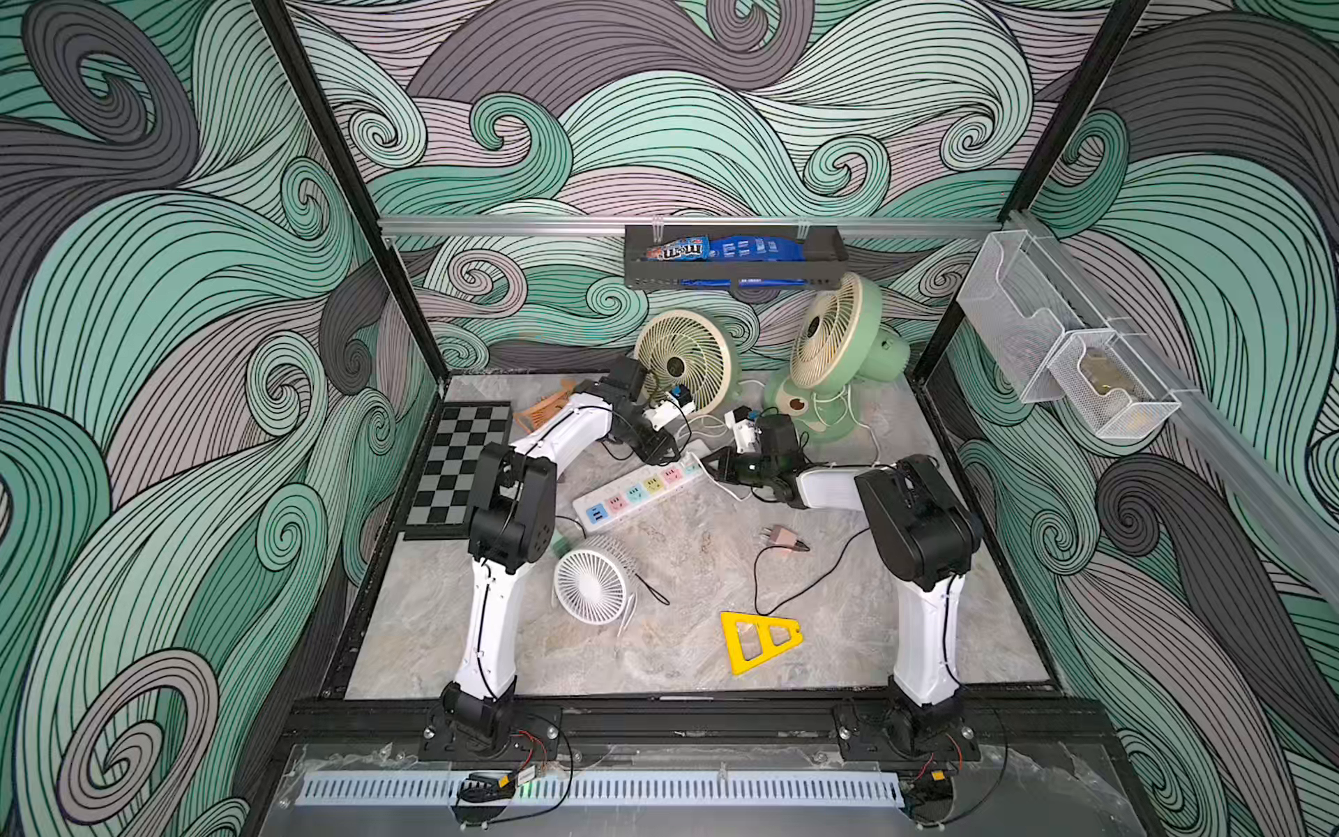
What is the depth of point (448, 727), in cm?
68.4
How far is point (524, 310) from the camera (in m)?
1.150
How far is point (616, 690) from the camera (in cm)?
79.5
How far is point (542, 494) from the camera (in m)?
0.570
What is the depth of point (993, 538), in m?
1.007
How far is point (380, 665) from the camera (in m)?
0.814
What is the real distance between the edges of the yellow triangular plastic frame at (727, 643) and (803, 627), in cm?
12.8
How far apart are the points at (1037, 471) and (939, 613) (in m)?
0.498
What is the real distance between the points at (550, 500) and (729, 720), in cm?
46.6
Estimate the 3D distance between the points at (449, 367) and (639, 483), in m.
0.605
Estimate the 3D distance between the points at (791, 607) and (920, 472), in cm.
39.3
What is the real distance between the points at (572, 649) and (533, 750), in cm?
14.6
